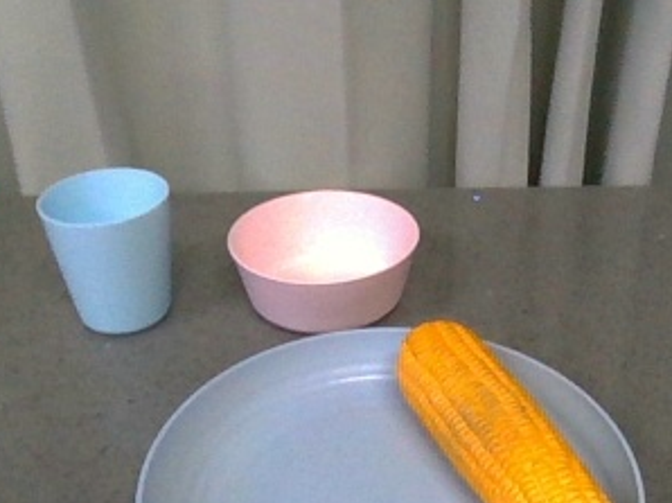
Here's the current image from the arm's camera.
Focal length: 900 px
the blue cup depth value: 519 mm.
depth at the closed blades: Can't see any closed blades.
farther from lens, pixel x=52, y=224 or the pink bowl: The pink bowl.
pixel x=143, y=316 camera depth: 556 mm.
